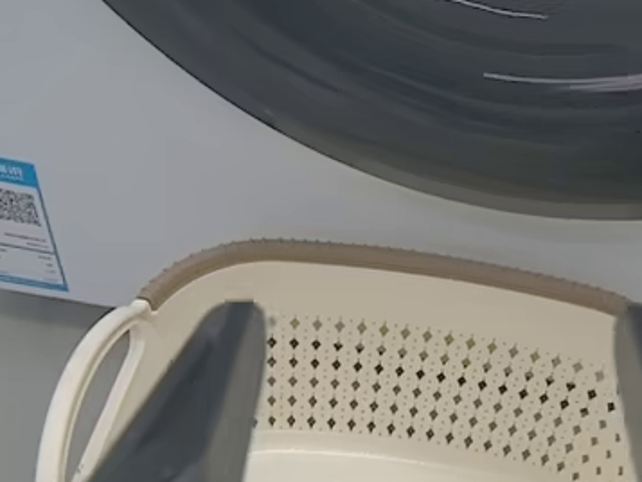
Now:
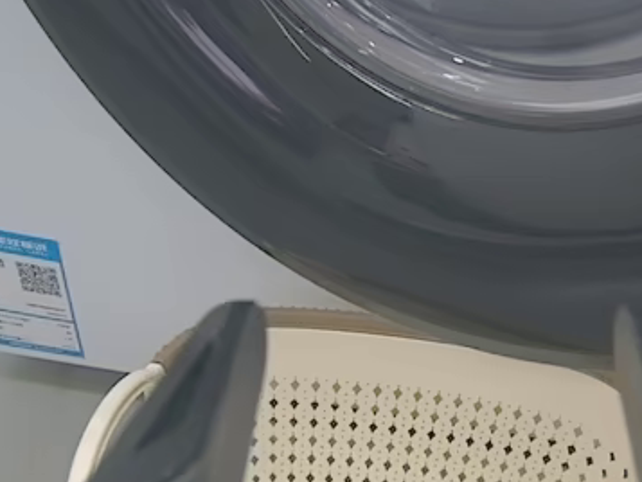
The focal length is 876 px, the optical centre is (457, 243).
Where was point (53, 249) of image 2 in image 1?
[28, 172]
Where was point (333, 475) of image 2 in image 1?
[336, 419]
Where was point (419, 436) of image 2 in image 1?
[428, 378]
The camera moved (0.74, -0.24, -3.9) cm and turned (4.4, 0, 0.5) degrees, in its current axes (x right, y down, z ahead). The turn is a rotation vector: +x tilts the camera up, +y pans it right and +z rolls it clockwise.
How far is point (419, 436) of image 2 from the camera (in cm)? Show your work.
In image 1: (428, 378)
Lens distortion: small
With the camera's turn undone = (428, 378) rotated by (-4.4, 0, -0.5) degrees = (429, 448)
Parallax in y = 448 - 436 = 12 px
Pixels from centre = 448 - 243 = 205 px
Depth = (focal length × move down - pixels from centre × move ahead) / parallax = (876 × (-0.24) - 205 × (-3.9)) / 12 = (-210.24 - (-799.5)) / 12 = 589.26 / 12 = 49.1 cm
